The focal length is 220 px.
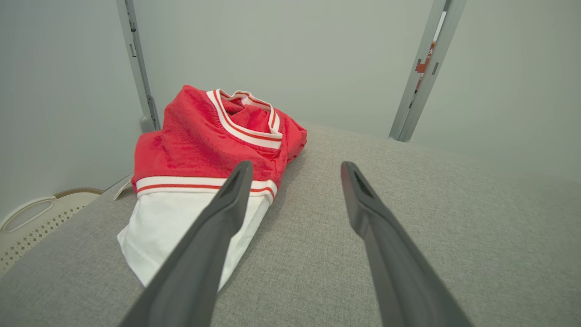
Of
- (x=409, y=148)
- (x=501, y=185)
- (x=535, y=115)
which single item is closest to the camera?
(x=501, y=185)

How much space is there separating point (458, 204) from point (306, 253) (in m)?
0.220

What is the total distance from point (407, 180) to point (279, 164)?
0.203 m

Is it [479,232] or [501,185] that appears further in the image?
[501,185]

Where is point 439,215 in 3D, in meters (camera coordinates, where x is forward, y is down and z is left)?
(0.267, 0.072, -0.182)

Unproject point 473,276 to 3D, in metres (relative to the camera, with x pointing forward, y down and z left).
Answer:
(0.205, 0.115, -0.176)

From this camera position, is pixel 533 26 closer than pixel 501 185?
No

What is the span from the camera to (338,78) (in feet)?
2.366

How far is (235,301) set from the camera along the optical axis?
18.0 cm

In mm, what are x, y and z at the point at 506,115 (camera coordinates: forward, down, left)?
(646, -125, -655)

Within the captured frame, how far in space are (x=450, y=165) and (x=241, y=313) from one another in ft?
1.297

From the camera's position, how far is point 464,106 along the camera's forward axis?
2.187 feet

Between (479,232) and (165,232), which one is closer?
(165,232)

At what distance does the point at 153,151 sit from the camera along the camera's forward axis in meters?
0.246

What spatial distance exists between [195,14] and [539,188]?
96.6 centimetres

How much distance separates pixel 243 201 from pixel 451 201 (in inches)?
12.29

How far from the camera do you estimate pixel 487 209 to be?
282 millimetres

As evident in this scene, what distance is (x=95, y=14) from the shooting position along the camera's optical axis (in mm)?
499

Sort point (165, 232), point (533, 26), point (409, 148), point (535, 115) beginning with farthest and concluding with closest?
point (535, 115)
point (533, 26)
point (409, 148)
point (165, 232)

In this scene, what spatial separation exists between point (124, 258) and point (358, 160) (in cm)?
32.3

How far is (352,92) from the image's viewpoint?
73.3cm

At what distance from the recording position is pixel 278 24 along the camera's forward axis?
2.246ft

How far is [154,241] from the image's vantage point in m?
0.195
